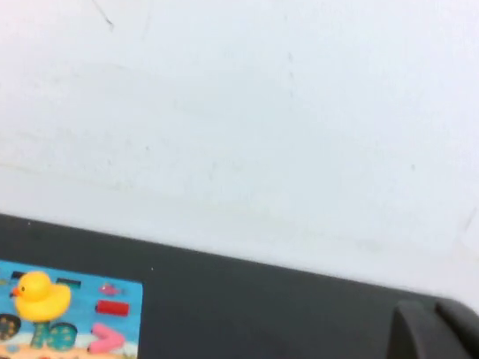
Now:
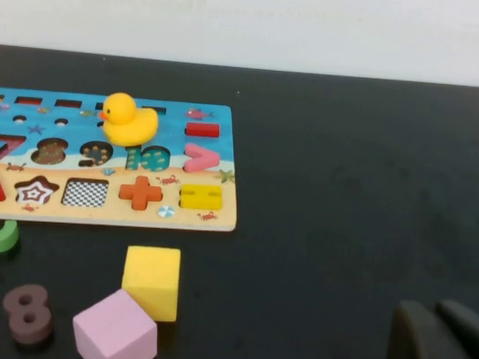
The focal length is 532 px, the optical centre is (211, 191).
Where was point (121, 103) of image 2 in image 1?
[37, 282]
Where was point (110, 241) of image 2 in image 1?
out of view
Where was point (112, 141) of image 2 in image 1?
[22, 315]
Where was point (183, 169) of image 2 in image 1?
[87, 350]
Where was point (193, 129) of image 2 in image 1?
[104, 307]
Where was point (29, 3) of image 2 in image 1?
out of view
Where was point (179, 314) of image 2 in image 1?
out of view
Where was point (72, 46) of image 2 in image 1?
[0, 207]
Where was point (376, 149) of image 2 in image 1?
[269, 339]
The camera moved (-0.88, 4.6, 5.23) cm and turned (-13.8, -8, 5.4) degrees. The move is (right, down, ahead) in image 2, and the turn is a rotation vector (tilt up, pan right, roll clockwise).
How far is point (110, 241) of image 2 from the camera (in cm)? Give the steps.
In image 1: out of view, so can't triangulate
Depth by eye ≈ 37.7 cm
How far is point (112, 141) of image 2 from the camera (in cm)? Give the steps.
In image 1: (22, 315)
Lens distortion: small
Without the rotation = (22, 315) rotated by (13.8, 8, -5.4) degrees = (112, 195)
Shift in y = 195 - 141 = 54 px
Pixels from centre = 195 - 191 = 4 px
Depth = (focal length * move down - pixels from centre * move ahead) / shift = (532 * 4.6 - 4 * 5.23) / 54 = (2447.2 - 20.92) / 54 = 2426.28 / 54 = 44.9 cm
